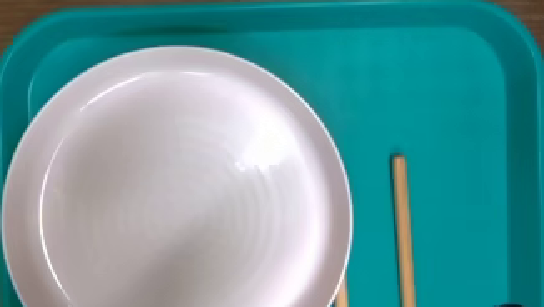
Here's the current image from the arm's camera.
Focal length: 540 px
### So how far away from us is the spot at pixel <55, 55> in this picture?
29.2cm.

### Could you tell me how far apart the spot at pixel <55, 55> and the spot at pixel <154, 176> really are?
8.7cm.

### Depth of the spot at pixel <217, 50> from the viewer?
28.1cm.

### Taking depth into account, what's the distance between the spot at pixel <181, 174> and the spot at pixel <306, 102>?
8.0cm.

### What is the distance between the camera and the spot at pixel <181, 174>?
30.1cm.

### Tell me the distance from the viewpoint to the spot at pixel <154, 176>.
29.9cm.

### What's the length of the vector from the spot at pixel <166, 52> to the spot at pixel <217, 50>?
2.7cm.

